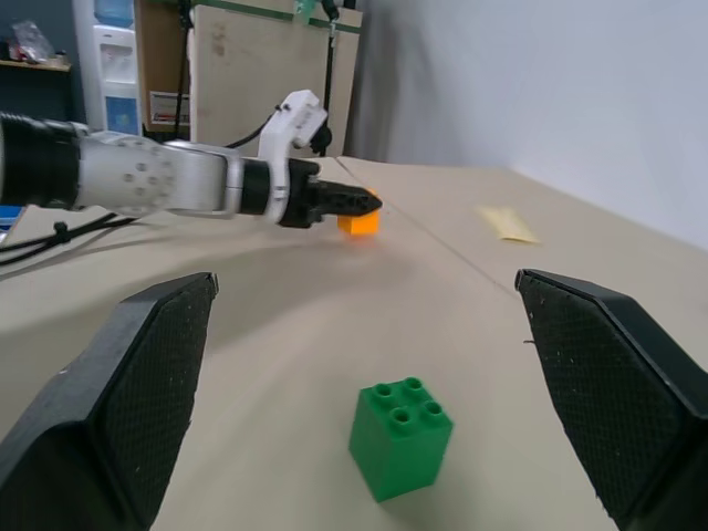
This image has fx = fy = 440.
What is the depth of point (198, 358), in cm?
9.1
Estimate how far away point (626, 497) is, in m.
0.066
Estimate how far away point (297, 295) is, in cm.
32.7
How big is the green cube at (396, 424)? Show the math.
Actual size ≈ 5.1 cm
Endpoints: (382, 383), (419, 488)
Size in the image = √((419 - 382)² + (488 - 383)²) = 111 px
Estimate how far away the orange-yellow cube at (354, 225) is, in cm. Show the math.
Actual size ≈ 4.1 cm
Endpoints: (339, 228), (378, 221)
Size in the image = √((378 - 339)² + (228 - 221)²) = 40 px
Depth = focal length · actual size / size in the image = 440 · 4.1 / 40 = 45.1 cm
